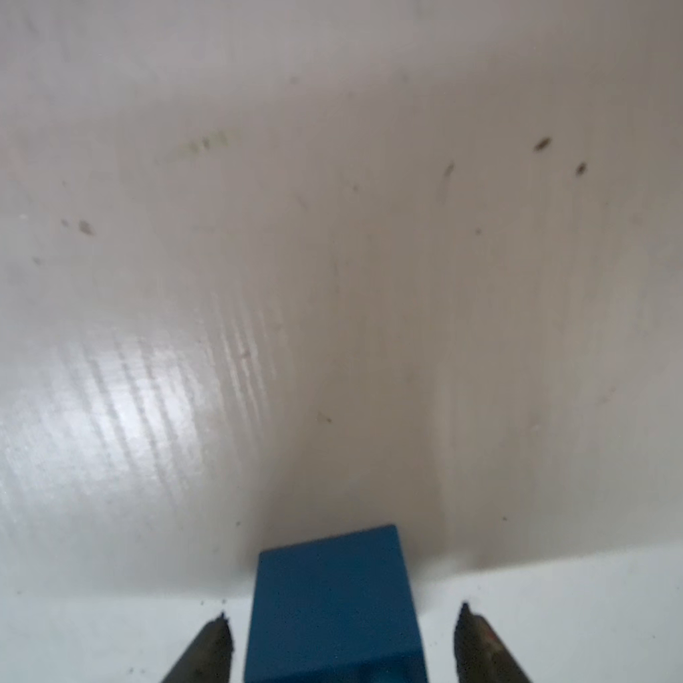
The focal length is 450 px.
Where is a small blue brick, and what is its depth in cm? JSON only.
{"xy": [334, 637], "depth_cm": 8.2}
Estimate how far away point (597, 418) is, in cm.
9.8
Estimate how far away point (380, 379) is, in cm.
9.0
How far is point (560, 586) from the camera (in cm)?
11.7
